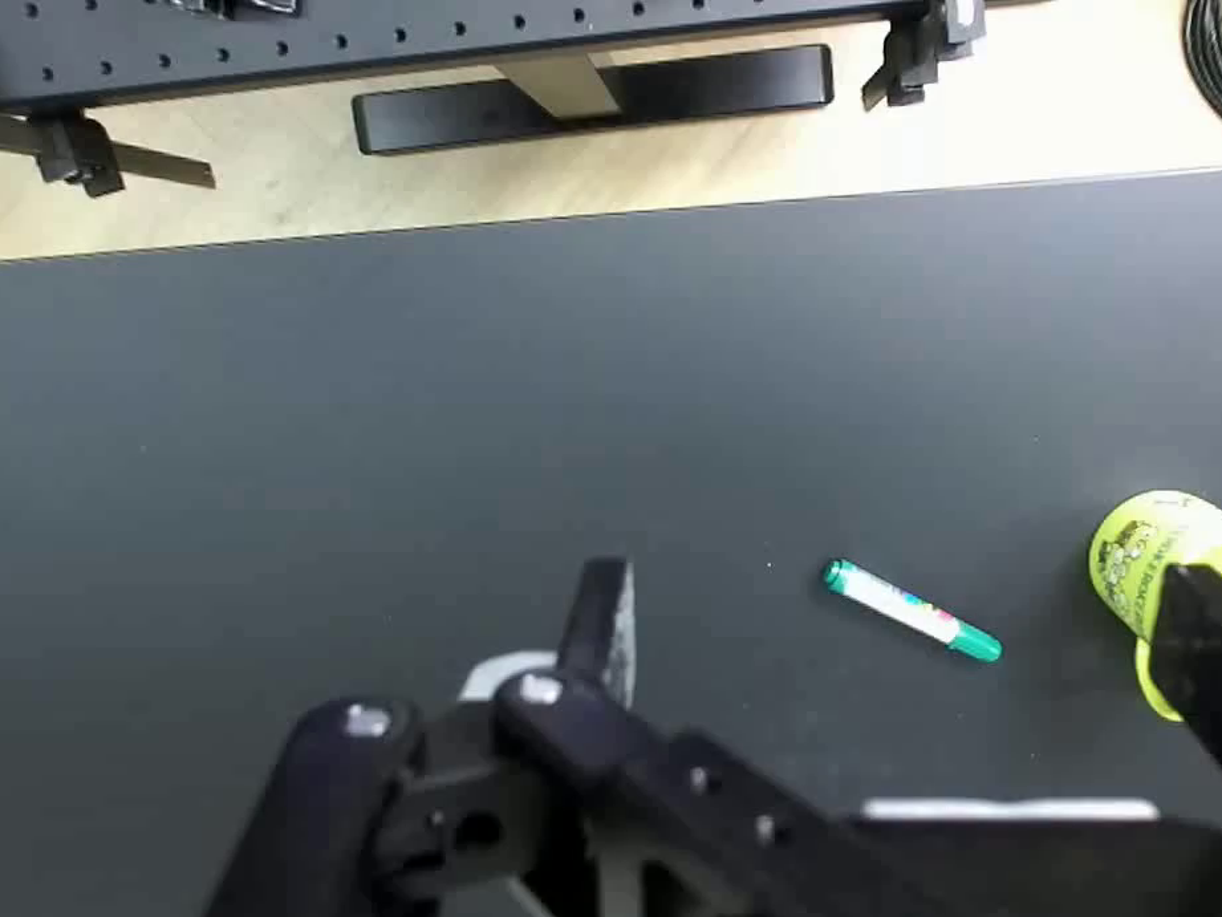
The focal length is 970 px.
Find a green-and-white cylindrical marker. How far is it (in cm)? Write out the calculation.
Location: (849, 579)
Edge pixels: (825, 569), (1000, 656)
Span in the image = sqrt((1000 - 825)^2 + (656 - 569)^2) = 195 px
Physical span ≈ 12.4 cm
Depth = focal length * physical span / span in the image = 970 * 12.4 / 195 = 61.7 cm
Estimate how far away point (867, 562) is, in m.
0.601
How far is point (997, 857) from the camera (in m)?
0.090
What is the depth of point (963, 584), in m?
0.605
